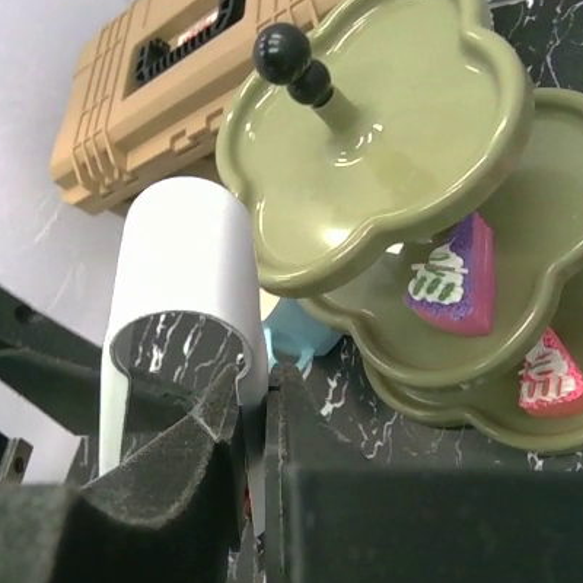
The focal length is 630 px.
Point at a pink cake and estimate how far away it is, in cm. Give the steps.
Pixel: (554, 378)
Endpoints: (518, 403), (576, 365)
Span in pixels = √((576 − 518)² + (403 − 365)²) = 69 px
Real span ≈ 4.8 cm
Distance from the camera = focal length × real span / span in pixels = 630 × 4.8 / 69 = 43.8 cm
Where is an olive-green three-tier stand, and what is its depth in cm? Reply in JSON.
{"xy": [372, 108], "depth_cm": 34.9}
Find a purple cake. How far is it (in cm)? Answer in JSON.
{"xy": [452, 286], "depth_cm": 36.8}
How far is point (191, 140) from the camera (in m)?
0.596
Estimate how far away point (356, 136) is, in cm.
34.5
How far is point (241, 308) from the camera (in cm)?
13.5
